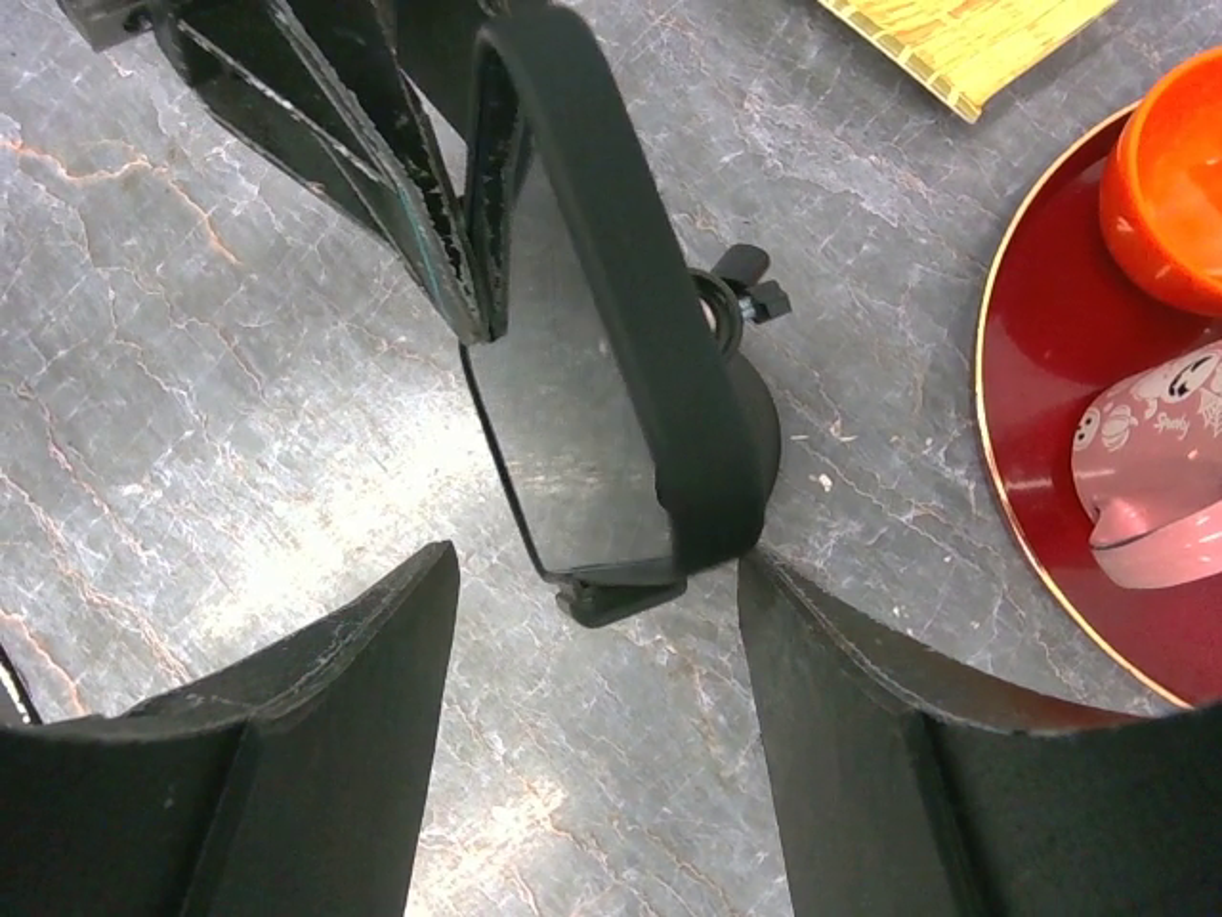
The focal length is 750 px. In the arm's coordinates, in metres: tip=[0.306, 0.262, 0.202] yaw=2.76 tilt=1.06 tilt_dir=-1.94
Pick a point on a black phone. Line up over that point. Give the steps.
Black phone: pixel (573, 383)
Spot straight below the gripper: (610, 588)
Gap right in the image: about -0.002 m
Gap up in the image: about 0.027 m
Image right, in the arm's axes = (cos(yaw), sin(yaw)) = (cos(2.76), sin(2.76)) = (-0.928, 0.372)
Image up, in the arm's axes = (-sin(yaw), cos(yaw)) = (-0.372, -0.928)
Move = gap right * image right + gap up * image up = -0.002 * (-0.928, 0.372) + 0.027 * (-0.372, -0.928) = (-0.008, -0.026) m
Goal = tip + move = (0.306, 0.262) + (-0.008, -0.026) = (0.298, 0.236) m
Length of the move = sqrt((-0.008)^2 + (-0.026)^2) = 0.027 m
Lined up before the move (within 0.02 m)? 0.027 >= 0.02, so no
